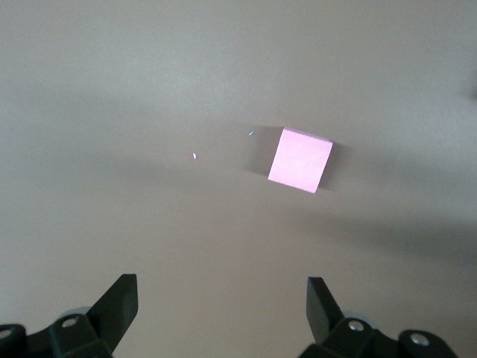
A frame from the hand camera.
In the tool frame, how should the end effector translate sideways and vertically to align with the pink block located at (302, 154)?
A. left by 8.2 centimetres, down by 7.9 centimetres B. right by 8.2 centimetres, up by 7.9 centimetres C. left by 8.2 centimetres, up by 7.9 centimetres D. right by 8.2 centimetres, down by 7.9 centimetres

B.

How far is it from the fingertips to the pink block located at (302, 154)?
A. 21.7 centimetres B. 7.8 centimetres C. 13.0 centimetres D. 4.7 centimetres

A.

